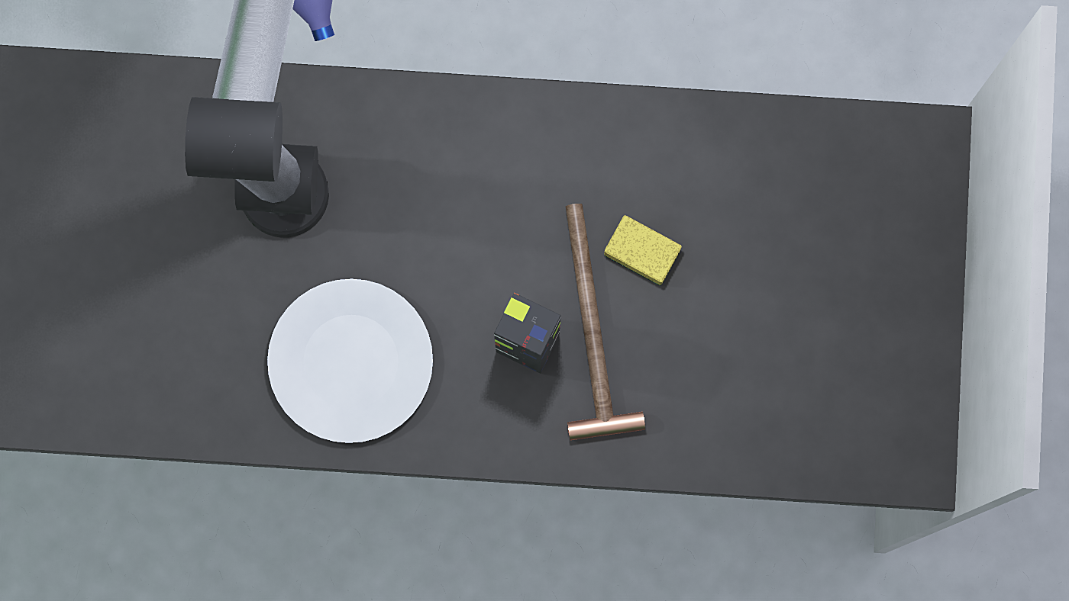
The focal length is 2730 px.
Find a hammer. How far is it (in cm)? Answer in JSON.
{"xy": [594, 342], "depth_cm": 395.8}
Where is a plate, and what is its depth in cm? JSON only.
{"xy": [350, 361], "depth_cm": 397.5}
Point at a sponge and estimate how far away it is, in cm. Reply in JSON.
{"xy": [642, 250], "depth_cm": 396.6}
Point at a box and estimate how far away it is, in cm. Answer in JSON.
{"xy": [527, 332], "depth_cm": 377.3}
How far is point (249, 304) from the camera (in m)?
3.991
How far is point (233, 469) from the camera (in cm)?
490.1
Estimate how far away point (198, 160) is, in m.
3.326
